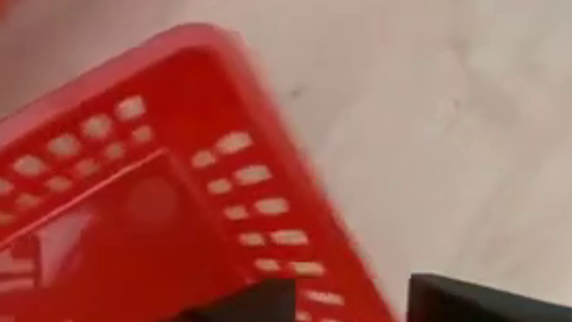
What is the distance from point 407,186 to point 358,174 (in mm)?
15

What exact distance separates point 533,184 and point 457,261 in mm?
31

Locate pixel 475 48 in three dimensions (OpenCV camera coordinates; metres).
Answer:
(0.051, -0.030, 0.182)

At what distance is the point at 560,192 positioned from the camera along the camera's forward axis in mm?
190

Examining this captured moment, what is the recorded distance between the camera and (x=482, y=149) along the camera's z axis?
0.600 feet

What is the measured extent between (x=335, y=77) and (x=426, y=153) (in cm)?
3.2

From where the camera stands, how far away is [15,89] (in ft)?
0.495

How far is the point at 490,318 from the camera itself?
0.246ft

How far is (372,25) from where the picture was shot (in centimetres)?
17.4

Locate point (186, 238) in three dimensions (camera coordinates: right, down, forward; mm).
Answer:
(-25, 20, 170)

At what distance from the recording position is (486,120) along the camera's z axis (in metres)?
0.183

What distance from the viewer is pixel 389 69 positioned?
0.175 m

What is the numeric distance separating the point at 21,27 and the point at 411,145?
0.327ft

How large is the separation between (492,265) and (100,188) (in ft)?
0.352

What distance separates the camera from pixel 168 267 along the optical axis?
16.8 cm

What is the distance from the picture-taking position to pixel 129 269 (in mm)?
166

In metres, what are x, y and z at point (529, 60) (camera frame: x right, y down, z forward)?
(0.067, -0.028, 0.186)

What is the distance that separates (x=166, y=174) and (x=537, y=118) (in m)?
0.103
